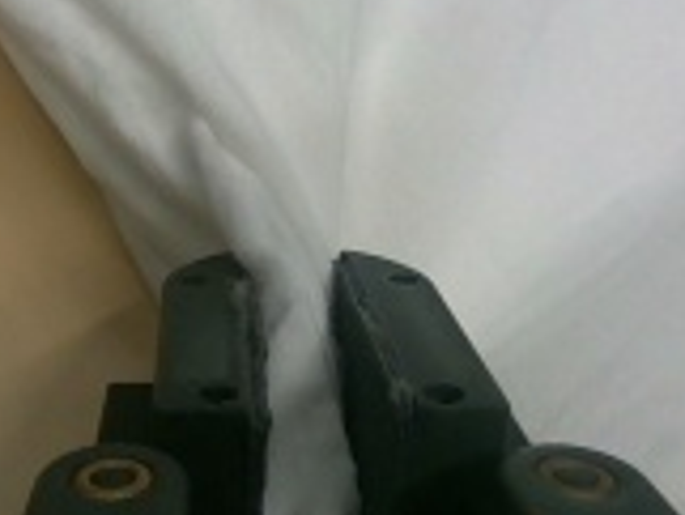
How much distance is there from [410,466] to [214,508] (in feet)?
0.055

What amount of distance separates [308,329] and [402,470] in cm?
2.5

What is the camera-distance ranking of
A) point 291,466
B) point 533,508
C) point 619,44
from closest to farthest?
1. point 533,508
2. point 291,466
3. point 619,44

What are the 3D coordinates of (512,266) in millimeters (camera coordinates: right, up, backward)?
(22, -1, -130)

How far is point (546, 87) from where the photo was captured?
15.0cm

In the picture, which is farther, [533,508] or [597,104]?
[597,104]

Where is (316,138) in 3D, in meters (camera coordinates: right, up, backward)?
(-0.004, 0.016, -0.126)

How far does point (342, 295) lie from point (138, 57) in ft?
0.152

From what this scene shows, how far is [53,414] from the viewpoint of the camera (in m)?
0.122

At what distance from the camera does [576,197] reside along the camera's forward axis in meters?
0.140

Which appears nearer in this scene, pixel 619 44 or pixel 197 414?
pixel 197 414

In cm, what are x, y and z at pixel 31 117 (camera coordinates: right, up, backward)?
(-4.8, 2.2, -13.9)

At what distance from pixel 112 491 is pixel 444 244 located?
2.79 inches

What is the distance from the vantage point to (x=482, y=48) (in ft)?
0.492

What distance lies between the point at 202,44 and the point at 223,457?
2.66 inches

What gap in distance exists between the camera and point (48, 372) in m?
0.125

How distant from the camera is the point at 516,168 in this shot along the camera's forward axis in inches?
5.48

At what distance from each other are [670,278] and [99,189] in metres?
0.082

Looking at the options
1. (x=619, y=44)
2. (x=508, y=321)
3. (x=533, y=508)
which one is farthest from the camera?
(x=619, y=44)

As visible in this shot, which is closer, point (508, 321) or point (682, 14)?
point (508, 321)

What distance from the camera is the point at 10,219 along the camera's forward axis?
0.131 meters

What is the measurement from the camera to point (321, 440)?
9.4 centimetres

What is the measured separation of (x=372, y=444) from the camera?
0.281ft
